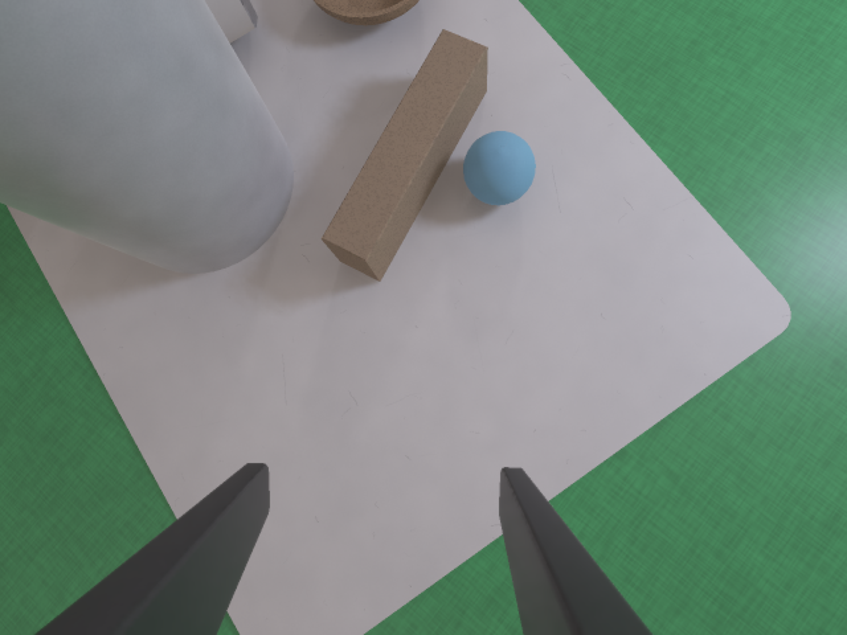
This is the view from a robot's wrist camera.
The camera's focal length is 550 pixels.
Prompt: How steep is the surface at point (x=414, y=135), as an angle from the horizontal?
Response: 0 degrees.

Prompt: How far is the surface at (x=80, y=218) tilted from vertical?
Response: 2 degrees.

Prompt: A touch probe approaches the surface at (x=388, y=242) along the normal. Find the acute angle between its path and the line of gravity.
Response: 90 degrees.

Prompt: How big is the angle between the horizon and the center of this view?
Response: 78 degrees.

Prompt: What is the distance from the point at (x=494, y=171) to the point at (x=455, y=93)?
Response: 4.7 cm.

